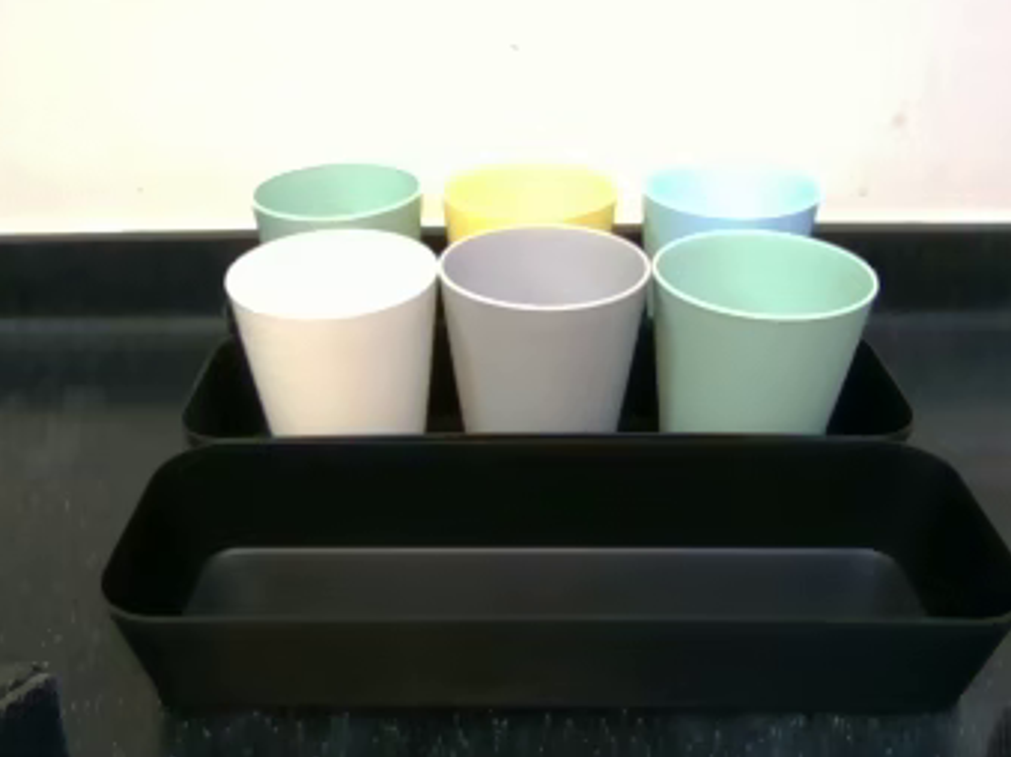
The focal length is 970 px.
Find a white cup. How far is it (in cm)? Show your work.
Location: (329, 290)
Edges: (240, 332), (430, 332)
Span in pixels = 430 - 240 = 190 px
Actual span ≈ 6.8 cm
Depth = focal length * actual span / span in pixels = 970 * 6.8 / 190 = 34.7 cm
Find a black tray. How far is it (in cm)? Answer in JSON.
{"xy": [523, 573], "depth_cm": 34.1}
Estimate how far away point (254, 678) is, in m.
0.28
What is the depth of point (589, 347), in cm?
34.2
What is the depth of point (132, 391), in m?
0.46
